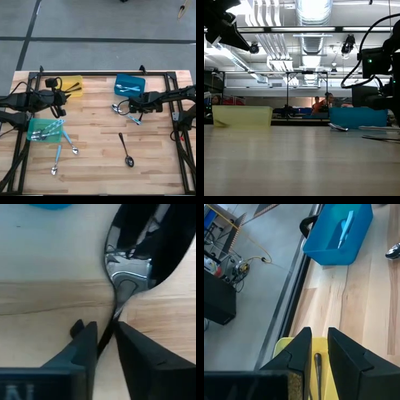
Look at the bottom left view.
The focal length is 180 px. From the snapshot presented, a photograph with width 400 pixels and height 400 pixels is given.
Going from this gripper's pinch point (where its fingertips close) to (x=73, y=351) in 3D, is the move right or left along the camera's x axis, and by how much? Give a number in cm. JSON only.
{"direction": "left", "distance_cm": 1.7}

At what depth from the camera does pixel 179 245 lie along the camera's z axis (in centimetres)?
9.9

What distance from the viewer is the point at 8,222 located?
9.0cm

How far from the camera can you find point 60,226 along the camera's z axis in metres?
0.094

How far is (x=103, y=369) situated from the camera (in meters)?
0.106

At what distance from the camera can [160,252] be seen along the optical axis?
0.099 m

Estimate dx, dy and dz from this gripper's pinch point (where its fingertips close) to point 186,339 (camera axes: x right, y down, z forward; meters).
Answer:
(0.047, 0.005, 0.001)

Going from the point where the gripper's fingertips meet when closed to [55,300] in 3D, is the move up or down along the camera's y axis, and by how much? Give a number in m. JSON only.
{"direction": "up", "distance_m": 0.019}

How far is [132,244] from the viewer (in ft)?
0.317

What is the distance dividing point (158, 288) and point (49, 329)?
67mm

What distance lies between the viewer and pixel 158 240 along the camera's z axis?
0.320ft

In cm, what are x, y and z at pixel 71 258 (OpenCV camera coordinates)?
(-1.4, -2.4, 9.6)

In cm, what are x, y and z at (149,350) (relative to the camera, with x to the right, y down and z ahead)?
(2.1, 1.9, 7.2)

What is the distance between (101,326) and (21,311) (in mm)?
45

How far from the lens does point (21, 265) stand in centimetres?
9.3

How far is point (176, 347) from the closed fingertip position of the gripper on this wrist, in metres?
0.042

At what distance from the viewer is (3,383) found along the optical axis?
1.30 inches

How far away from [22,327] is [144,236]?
8.4 centimetres

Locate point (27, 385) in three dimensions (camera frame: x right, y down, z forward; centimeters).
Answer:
(-1.4, 1.6, 3.4)

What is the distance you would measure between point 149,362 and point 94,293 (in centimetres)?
4.9

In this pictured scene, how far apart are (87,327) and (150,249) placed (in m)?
0.055

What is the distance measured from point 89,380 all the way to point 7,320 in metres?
0.059
